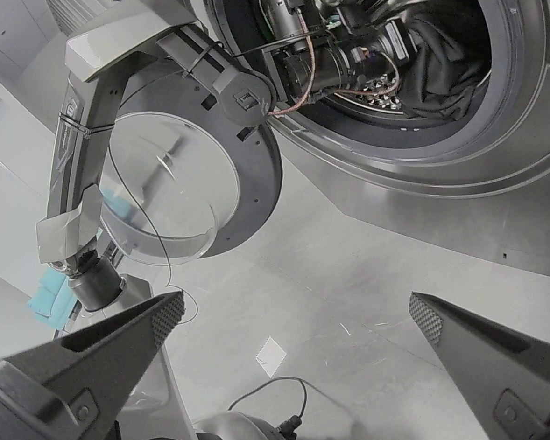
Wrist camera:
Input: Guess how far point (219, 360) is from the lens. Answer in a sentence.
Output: Point (219, 360) lies at roughly 30.4 in from the camera.
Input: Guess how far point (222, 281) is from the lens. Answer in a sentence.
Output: Point (222, 281) lies at roughly 38.7 in from the camera.
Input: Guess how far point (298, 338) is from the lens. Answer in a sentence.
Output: Point (298, 338) lies at roughly 24.5 in from the camera.
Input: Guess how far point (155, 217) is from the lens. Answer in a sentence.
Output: Point (155, 217) lies at roughly 19.7 in from the camera.
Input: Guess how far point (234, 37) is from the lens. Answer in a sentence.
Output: Point (234, 37) lies at roughly 9.8 in from the camera.
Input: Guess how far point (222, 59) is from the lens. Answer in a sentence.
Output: Point (222, 59) lies at roughly 7.4 in from the camera.
